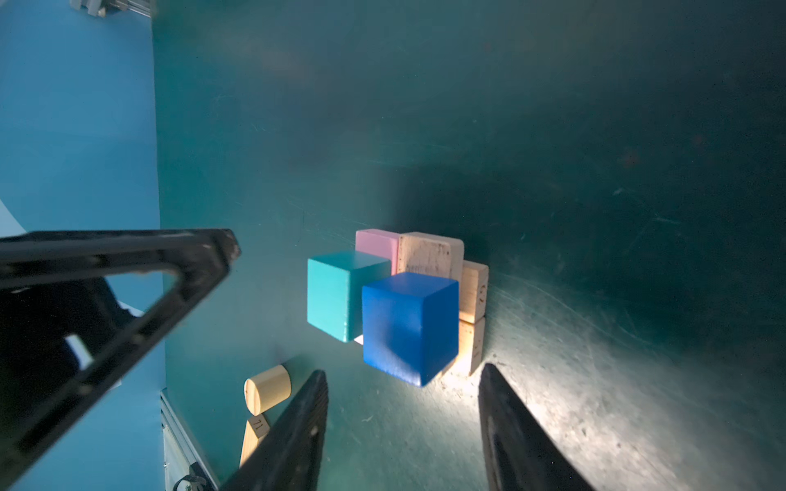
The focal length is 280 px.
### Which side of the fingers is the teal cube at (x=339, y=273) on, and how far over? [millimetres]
Left by 22 millimetres

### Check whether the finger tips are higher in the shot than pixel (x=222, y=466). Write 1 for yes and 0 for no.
1

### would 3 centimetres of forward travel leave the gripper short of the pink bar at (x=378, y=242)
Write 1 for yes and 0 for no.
1

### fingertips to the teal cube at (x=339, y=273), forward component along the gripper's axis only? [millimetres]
36 millimetres

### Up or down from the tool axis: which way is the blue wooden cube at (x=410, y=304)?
Up

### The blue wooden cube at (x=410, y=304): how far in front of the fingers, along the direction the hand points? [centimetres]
1.3 centimetres

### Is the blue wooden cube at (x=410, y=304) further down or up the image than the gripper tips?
Up

